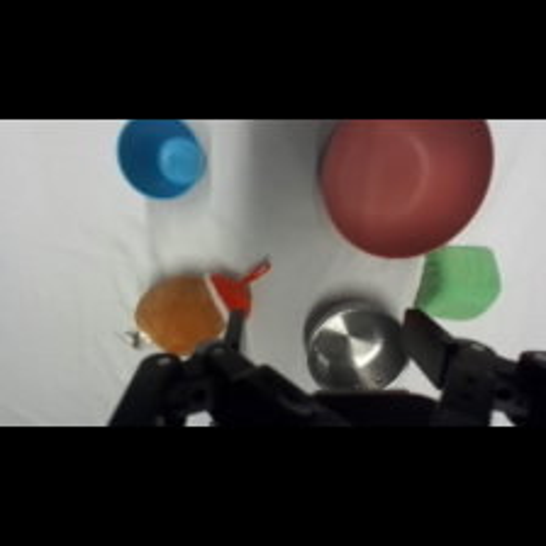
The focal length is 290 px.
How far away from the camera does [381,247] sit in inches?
13.80

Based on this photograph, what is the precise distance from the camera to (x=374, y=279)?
1.328 feet

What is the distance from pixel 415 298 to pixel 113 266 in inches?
16.37

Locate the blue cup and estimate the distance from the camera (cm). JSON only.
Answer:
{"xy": [162, 157], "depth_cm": 35.0}

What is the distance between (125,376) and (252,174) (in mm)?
350

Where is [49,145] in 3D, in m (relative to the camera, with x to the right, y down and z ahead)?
(-0.263, -0.155, 0.346)

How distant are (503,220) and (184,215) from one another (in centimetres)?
41.3

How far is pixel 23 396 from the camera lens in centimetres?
45.3

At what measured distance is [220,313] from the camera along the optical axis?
1.146 ft

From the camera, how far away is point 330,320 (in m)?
0.386

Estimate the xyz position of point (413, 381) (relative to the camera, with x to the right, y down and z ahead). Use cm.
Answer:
(21.6, 16.3, 45.8)

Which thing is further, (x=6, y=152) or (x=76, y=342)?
(x=76, y=342)

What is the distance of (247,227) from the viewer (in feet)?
1.246

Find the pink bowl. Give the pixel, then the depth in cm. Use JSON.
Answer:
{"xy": [405, 184], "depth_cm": 36.4}

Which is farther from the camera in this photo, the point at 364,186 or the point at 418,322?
the point at 364,186

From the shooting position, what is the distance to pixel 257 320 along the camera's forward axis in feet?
1.376

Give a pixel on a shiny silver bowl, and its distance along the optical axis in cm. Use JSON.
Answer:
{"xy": [354, 347], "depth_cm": 41.6}

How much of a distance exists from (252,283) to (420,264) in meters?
0.230

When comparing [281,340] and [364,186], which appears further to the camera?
[281,340]

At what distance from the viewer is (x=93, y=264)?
39.1 centimetres
